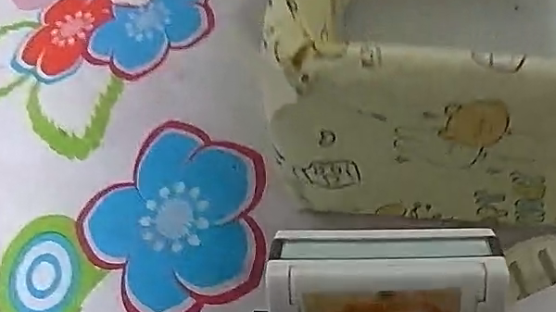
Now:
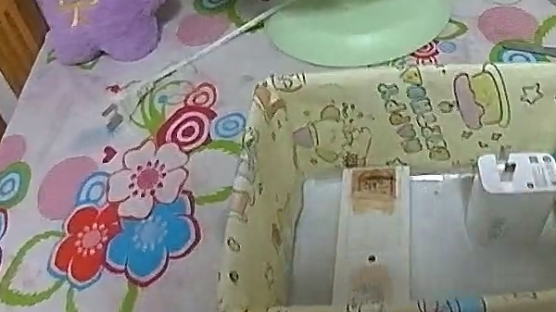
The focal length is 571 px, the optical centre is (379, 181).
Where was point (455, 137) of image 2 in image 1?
out of view
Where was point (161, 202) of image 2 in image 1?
out of view
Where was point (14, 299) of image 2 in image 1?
out of view
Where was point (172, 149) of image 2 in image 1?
out of view
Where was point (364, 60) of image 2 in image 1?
out of view
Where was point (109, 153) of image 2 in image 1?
out of view
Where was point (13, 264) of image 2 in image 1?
out of view
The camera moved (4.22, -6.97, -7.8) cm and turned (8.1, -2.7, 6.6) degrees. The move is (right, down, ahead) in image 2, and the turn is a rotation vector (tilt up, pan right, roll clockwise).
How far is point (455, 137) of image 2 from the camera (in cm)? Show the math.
Same point in image 1: out of view, so can't triangulate
Estimated depth ≈ 35.7 cm
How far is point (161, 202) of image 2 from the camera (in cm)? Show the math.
Same point in image 1: out of view, so can't triangulate
Estimated depth ≈ 40.2 cm
